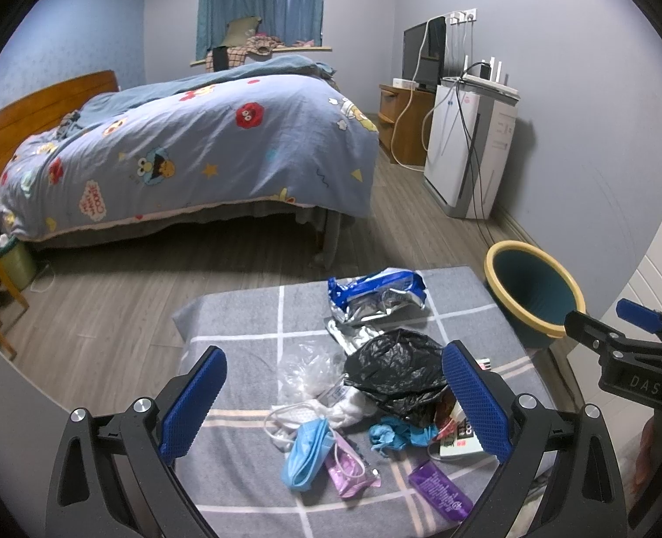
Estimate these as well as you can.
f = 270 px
- What's the z-distance of the spot at pixel (507, 124) from the camera?
- About 80.3 centimeters.
- What's the z-distance of the spot at pixel (452, 227) from the camera?
- About 105.1 centimeters.
- What's the z-distance of the spot at pixel (194, 243) from the camera?
- About 91.9 centimeters.
